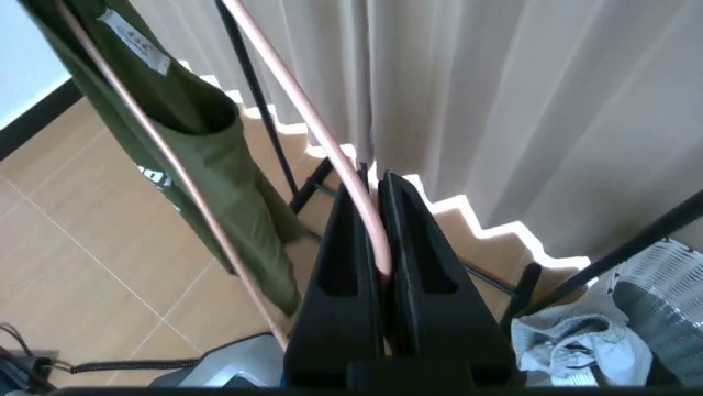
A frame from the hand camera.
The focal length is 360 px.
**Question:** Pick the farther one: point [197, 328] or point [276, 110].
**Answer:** Point [276, 110]

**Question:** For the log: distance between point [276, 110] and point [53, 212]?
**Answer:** About 88.2 cm

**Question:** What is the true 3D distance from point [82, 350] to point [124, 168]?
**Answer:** About 62.5 cm

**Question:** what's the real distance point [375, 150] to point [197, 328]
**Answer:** About 74.5 cm

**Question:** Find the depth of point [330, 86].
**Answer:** About 95.3 cm

